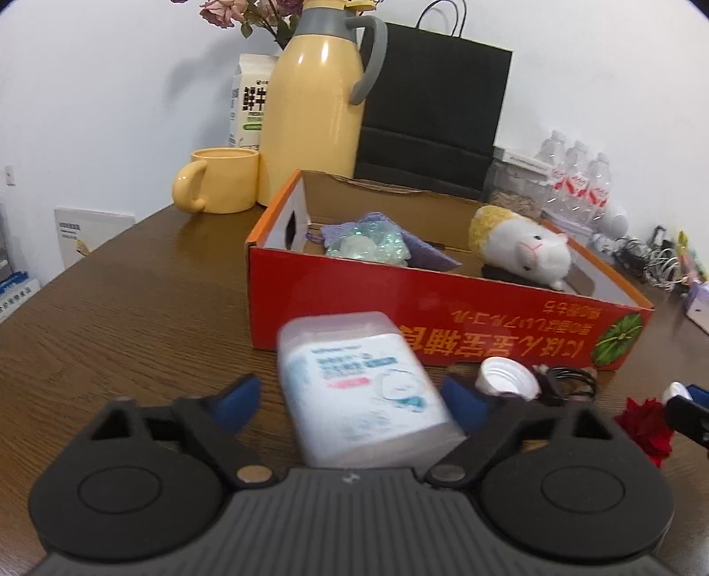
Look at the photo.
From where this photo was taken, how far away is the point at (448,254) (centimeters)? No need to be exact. 39
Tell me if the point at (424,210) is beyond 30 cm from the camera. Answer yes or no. Yes.
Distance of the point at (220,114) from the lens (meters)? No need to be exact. 0.60
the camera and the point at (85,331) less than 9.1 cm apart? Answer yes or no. No.
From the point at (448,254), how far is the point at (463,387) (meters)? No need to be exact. 0.29
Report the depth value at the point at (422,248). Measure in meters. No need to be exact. 0.27
